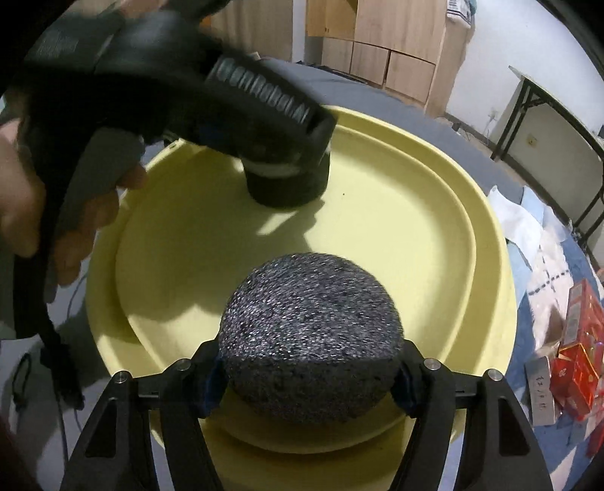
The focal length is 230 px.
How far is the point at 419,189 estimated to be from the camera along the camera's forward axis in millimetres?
174

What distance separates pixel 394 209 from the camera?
172 mm

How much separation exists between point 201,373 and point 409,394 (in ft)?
0.247

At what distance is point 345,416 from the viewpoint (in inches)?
2.90

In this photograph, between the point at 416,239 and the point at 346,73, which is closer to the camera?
the point at 416,239

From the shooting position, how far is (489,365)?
0.261ft

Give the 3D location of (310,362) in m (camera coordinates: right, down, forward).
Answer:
(0.003, 0.038, 0.077)

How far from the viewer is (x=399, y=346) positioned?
0.082m

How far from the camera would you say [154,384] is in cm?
6.7

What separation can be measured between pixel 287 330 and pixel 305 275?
2.3 cm

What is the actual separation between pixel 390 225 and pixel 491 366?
117 mm

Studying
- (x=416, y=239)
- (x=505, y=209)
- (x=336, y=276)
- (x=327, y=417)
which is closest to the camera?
(x=327, y=417)

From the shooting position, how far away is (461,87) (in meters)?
1.286

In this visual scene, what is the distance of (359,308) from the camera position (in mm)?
88

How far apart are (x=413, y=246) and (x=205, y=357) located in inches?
5.67

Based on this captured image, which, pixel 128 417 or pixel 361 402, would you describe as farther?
pixel 361 402

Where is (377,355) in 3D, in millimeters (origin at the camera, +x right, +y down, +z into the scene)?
(28, 37, 79)

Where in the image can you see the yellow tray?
(487, 242)
